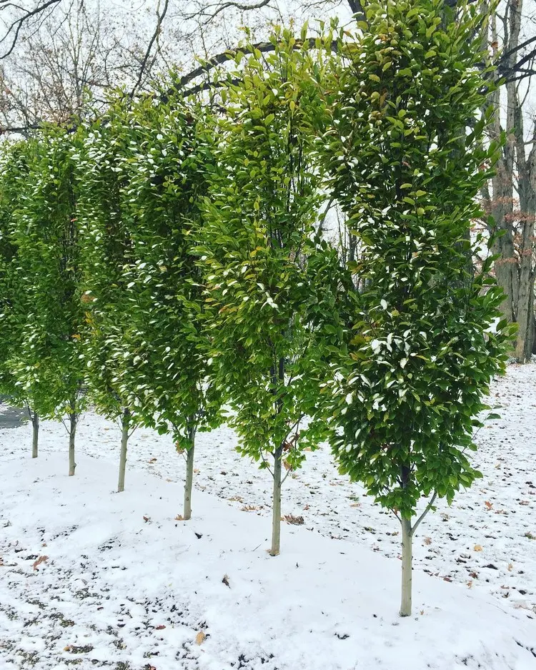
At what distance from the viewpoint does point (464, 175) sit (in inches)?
133

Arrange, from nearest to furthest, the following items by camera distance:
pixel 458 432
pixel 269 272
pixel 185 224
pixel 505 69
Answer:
pixel 458 432, pixel 269 272, pixel 185 224, pixel 505 69

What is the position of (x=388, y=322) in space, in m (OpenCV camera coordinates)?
(0.81, -0.08, 3.39)

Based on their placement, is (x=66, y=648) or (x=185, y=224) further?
(x=185, y=224)

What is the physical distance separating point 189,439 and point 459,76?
4.22 metres

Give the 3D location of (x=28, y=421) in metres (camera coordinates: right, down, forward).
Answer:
(-5.92, 2.13, 12.38)

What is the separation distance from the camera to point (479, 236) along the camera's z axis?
3.17 m

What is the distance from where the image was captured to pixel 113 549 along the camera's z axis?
208 inches

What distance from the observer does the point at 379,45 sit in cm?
340

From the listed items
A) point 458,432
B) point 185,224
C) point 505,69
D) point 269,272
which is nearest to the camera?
point 458,432

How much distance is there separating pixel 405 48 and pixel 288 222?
64.8 inches

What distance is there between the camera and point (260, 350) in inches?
172

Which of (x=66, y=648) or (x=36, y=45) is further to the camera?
(x=36, y=45)

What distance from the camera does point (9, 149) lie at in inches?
365

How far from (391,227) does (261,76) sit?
209 cm

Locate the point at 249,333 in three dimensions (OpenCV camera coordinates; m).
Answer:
(-0.16, -0.01, 4.31)

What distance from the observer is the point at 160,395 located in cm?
538

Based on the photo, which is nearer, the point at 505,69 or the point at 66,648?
the point at 66,648

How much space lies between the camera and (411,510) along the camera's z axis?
3.54 m

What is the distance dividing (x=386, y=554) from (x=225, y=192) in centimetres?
400

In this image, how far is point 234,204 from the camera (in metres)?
4.49

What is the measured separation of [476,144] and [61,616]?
4940mm

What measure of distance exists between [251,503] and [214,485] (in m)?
1.00
